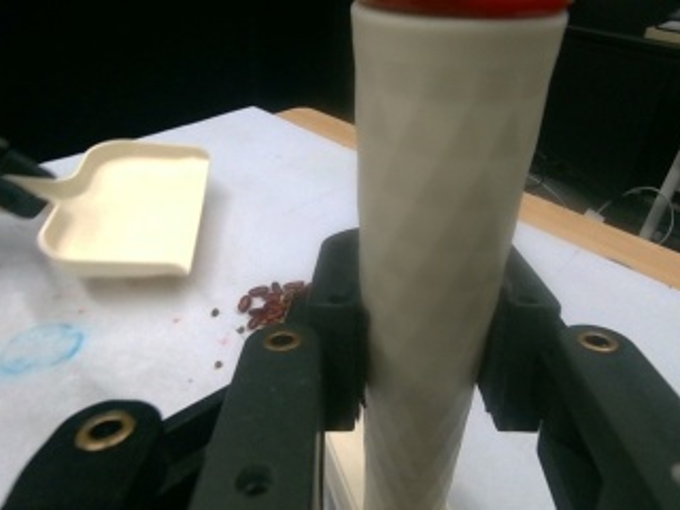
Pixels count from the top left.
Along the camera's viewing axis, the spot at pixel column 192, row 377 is 12.1 inches out.
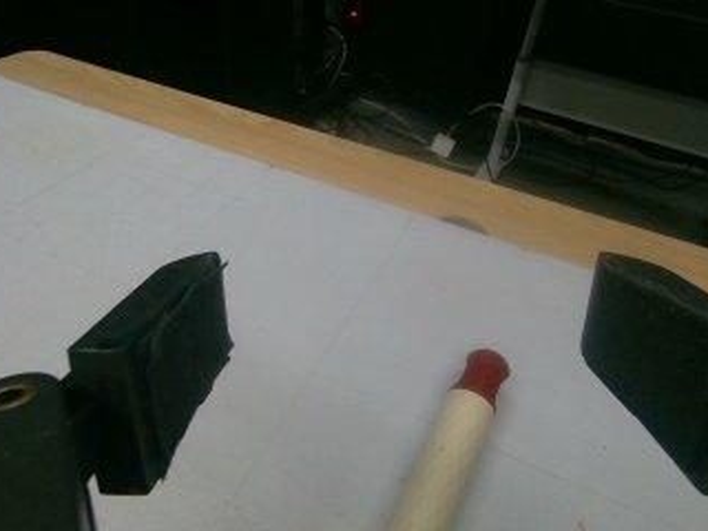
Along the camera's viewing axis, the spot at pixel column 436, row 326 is 10.7 inches out.
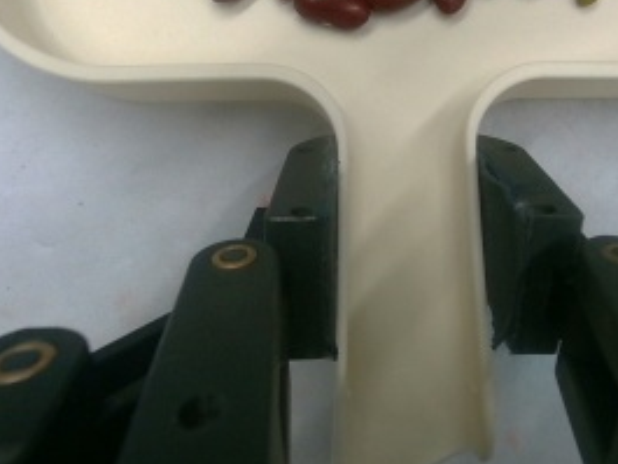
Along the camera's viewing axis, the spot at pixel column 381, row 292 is 3.9 inches out.
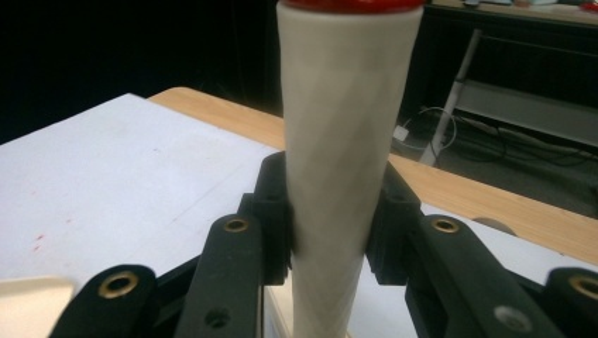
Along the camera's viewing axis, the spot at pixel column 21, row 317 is 8.5 inches out.
